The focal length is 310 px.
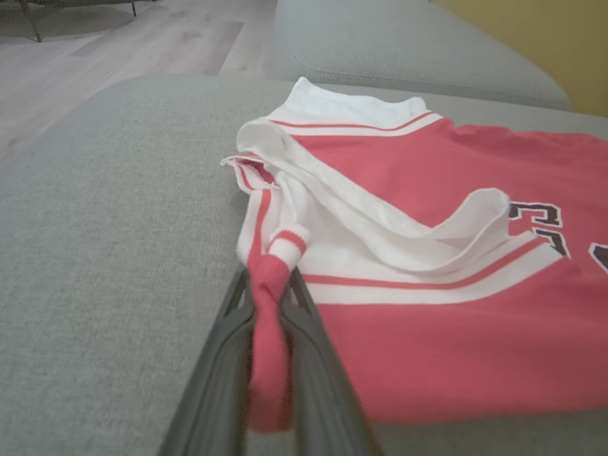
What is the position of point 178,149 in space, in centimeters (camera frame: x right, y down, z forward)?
(-10.3, -6.5, 24.1)

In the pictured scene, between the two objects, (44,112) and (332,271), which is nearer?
(332,271)

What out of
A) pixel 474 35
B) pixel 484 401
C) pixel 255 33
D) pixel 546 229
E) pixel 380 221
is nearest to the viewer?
pixel 484 401

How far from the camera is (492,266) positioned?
0.17m

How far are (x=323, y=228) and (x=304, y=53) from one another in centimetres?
51.9

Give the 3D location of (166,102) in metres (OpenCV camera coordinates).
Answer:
(-0.144, -0.133, 0.306)

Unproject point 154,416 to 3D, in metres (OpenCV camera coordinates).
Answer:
(-0.062, 0.079, 0.122)

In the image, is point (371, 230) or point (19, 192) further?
point (19, 192)

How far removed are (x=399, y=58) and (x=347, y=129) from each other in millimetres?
397

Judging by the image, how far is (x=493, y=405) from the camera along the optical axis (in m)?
0.12

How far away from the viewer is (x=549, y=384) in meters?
0.13

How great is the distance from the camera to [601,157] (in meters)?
0.29

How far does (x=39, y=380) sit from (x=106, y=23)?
7.406 ft

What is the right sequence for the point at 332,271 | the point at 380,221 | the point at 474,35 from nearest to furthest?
the point at 332,271 < the point at 380,221 < the point at 474,35

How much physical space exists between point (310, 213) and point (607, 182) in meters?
0.26

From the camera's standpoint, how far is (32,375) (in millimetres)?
122

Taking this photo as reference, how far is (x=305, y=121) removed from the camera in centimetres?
26.7

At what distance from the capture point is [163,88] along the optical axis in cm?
33.4

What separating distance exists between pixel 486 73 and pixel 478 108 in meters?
0.28

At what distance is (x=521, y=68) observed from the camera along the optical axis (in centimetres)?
64.6

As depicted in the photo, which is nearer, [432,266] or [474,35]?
[432,266]

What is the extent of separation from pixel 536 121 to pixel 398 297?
34.4 cm

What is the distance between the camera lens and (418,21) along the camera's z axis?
750 millimetres
